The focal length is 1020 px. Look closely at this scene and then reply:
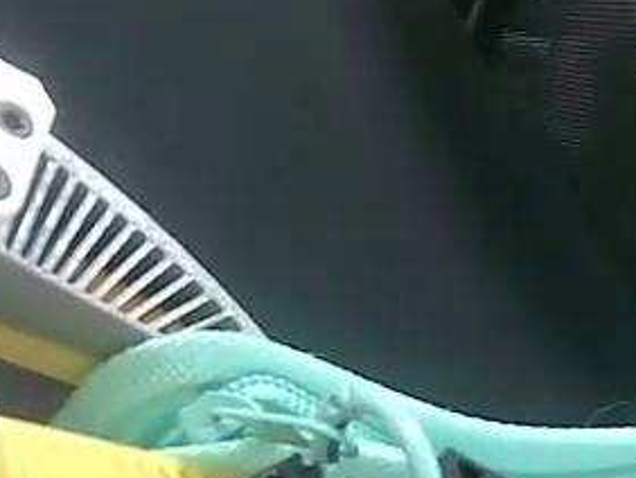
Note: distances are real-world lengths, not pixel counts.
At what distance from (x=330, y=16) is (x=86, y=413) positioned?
460mm

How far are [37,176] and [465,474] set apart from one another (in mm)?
73

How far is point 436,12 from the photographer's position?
0.657 meters

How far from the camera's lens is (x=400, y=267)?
0.487m

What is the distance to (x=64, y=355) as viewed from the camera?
0.526 ft

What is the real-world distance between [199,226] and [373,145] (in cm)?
12.9

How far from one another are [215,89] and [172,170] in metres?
0.067

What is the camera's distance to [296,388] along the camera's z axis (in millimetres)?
155

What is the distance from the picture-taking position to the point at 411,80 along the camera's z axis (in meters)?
0.593

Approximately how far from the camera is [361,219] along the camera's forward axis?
0.497 m

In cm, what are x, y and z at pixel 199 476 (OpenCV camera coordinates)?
(-1.7, 3.5, 15.0)

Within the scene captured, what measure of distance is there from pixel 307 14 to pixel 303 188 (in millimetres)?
139

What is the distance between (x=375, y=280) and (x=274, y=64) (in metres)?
0.138

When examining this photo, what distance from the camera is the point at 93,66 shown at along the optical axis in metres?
0.482

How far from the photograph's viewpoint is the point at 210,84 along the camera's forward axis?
0.510 metres

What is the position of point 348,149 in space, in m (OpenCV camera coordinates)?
(0.016, -0.045, 0.526)

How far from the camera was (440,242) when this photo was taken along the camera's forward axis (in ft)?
1.683

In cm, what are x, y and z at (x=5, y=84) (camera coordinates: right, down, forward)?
(-4.2, -2.0, 14.6)
